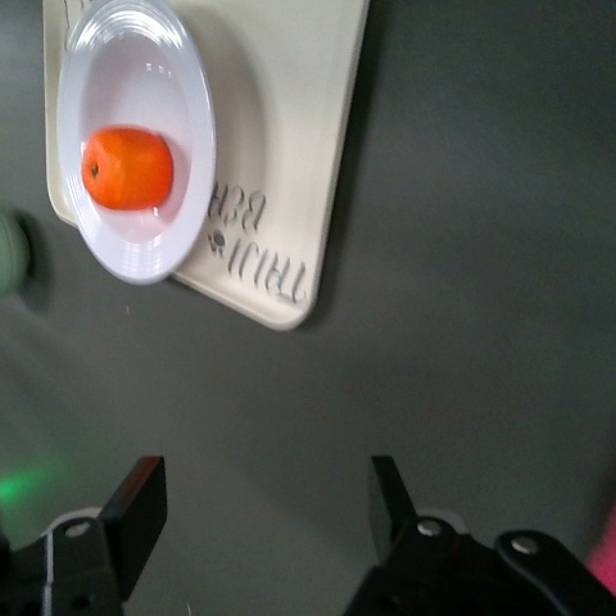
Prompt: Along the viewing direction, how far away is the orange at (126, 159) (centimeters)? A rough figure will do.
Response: 37 cm.

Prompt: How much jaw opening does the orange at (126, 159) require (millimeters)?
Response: 68 mm.

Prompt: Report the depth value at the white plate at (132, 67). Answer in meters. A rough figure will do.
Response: 0.42 m.

